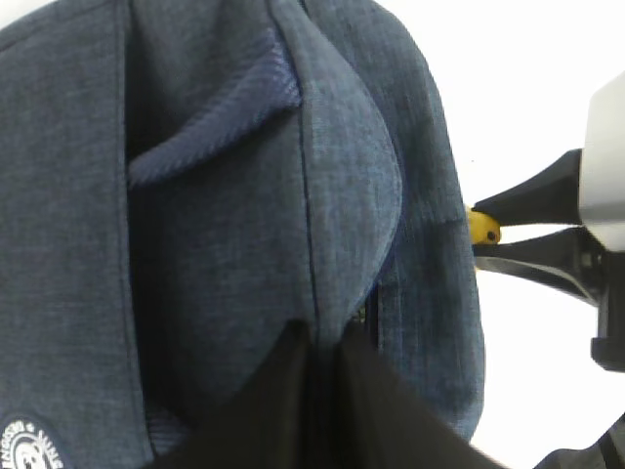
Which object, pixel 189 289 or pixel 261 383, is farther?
pixel 189 289

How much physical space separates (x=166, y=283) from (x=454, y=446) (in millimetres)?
89

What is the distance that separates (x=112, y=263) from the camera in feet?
0.42

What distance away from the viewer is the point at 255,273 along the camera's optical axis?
0.12 m

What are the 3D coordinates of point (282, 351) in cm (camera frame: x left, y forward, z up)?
(0.6, 9.9, -2.7)

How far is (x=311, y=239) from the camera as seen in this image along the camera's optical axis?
0.11 metres

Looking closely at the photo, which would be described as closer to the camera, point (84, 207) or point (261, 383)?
point (261, 383)

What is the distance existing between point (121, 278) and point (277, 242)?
0.04 metres

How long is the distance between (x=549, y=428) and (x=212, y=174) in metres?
0.40

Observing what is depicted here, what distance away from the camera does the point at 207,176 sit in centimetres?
12.6

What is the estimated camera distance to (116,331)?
0.418ft

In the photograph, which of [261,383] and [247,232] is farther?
[247,232]

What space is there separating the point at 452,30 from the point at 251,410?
0.44 metres

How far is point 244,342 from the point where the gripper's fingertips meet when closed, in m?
0.02

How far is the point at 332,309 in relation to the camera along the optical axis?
0.11 m

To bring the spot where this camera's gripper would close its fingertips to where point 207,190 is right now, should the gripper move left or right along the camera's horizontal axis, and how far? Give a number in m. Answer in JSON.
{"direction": "left", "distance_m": 0.030}

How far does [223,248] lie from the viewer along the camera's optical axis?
0.12m

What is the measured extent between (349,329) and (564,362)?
1.291ft

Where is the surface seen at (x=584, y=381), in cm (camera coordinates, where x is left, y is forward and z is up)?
(-24.2, 43.2, -14.5)

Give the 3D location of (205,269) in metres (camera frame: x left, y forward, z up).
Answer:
(0.028, 0.127, -0.013)

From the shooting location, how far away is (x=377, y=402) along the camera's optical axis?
0.08 meters

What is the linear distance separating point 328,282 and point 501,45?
1.433 ft

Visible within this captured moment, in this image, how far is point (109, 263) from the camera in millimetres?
128

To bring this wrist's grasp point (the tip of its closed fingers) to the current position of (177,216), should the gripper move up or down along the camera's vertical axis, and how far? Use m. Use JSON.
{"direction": "up", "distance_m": 0.032}

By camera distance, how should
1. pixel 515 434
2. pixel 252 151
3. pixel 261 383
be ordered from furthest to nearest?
pixel 515 434 → pixel 252 151 → pixel 261 383

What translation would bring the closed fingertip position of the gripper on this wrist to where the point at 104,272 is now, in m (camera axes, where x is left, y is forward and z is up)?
(0.058, 0.008, 0.017)

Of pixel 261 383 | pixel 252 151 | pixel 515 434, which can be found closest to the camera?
pixel 261 383
